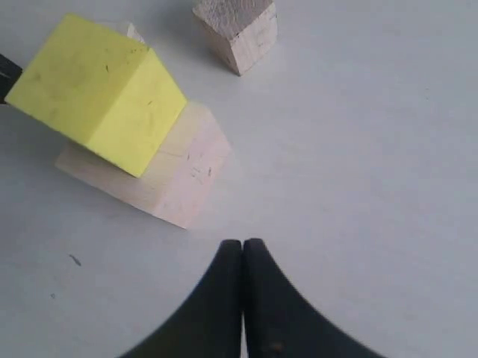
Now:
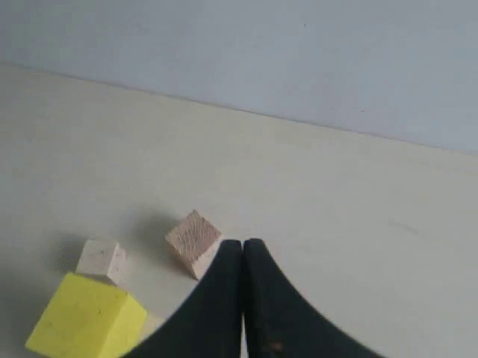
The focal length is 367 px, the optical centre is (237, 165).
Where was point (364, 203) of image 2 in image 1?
out of view
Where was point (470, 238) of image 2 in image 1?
out of view
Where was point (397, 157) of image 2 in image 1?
out of view
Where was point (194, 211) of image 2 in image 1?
out of view
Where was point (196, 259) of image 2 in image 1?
[237, 35]
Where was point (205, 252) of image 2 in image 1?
[248, 25]
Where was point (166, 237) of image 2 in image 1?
[194, 10]
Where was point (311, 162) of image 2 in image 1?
out of view
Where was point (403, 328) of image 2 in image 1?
out of view
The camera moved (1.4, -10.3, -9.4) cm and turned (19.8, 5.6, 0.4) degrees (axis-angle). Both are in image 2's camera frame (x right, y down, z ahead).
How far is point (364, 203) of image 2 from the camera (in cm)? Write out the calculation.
In image 1: out of view, so can't triangulate
Depth ~ 48.8 cm
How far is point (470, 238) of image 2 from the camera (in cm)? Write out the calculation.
In image 1: out of view, so can't triangulate
Depth ~ 45.0 cm
